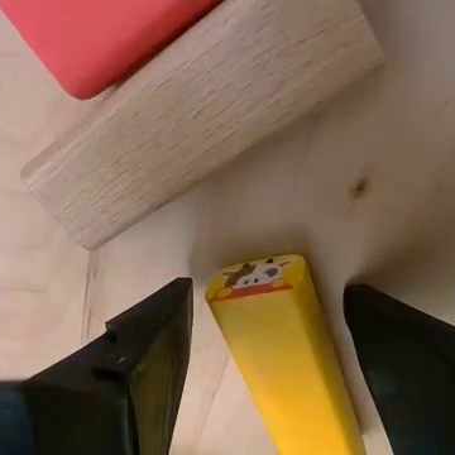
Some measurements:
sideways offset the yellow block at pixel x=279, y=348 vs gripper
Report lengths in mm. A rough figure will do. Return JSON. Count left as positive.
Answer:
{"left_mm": 2}
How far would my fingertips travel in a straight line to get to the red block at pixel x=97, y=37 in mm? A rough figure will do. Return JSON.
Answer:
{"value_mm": 75}
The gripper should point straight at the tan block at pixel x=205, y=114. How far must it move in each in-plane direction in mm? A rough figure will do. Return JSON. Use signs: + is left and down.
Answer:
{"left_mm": 17, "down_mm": -50}
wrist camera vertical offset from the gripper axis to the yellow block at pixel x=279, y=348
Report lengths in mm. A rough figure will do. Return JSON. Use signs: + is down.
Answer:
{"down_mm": 3}
